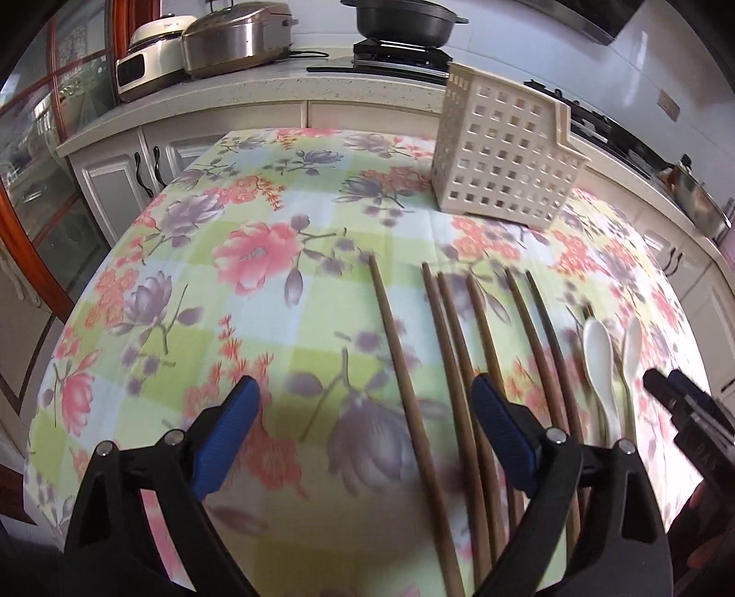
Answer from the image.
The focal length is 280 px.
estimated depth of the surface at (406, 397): 6.0 in
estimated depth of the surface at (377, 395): 6.1 in
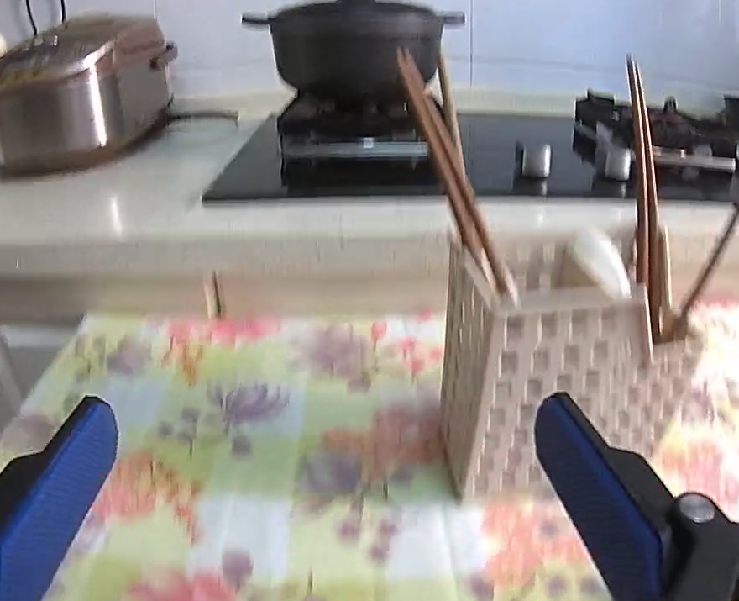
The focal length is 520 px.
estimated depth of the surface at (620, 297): 8.9 in
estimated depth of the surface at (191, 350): 17.2 in
